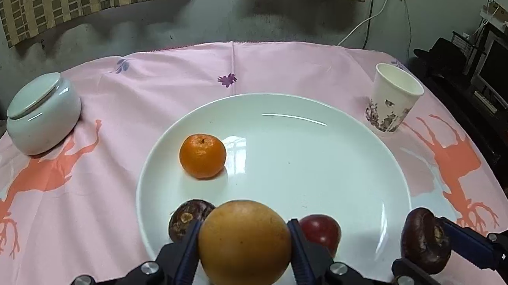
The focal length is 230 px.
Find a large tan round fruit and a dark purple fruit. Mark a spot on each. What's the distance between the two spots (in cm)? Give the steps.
Large tan round fruit: at (244, 246), depth ≈ 9.5 cm
Dark purple fruit: at (425, 241), depth ≈ 9.5 cm
Gap across the image ≈ 10.1 cm
Depth gap = 9.5 − 9.5 = 0.0 cm
Distance = √(gap across the image² + depth gap²) = √(10.1² + 0.0²) = 10.1 cm
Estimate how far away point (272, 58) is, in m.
0.396
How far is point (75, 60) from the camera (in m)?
0.770
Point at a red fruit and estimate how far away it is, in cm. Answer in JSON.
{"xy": [322, 231], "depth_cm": 15.4}
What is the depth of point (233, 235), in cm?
9.7
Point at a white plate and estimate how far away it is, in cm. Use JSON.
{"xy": [319, 159], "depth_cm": 24.7}
